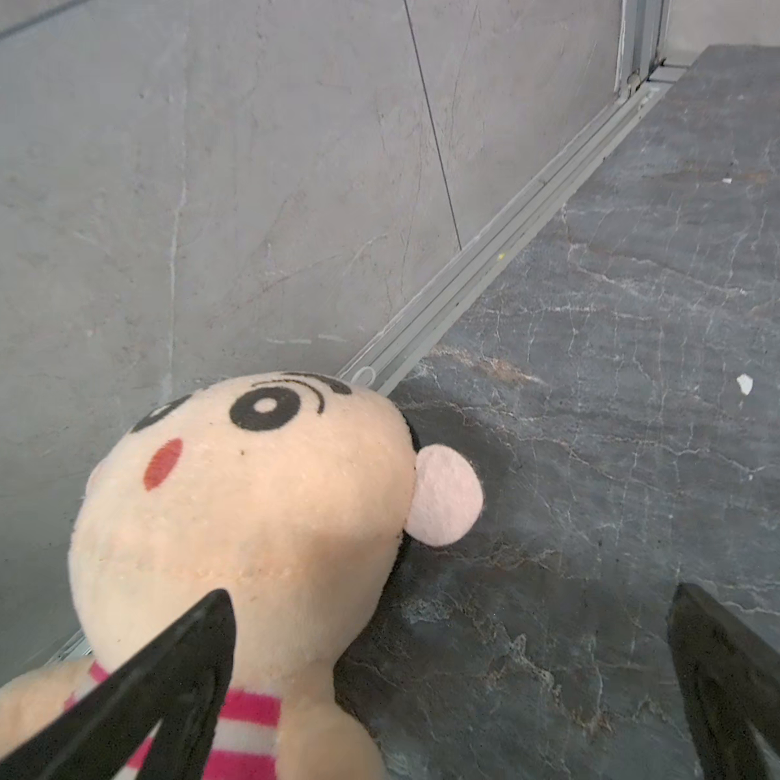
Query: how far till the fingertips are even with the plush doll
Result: 0.035 meters.
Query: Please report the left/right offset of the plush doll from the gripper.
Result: Left: 0.055 meters.
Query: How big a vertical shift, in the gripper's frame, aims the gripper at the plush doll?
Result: Up: 0.003 meters.
